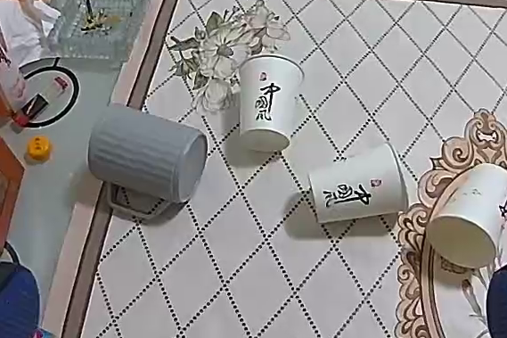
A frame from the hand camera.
In the horizontal range covered by the grey ribbed cup located at 138,151 and the white paper cup located at 272,78, is the grey ribbed cup located at 138,151 at the right or left end? -> left
A person stands opposite the camera, facing it. Is 'reach left from the grey ribbed cup located at 138,151' the right advice for getting the white paper cup located at 272,78? -> yes
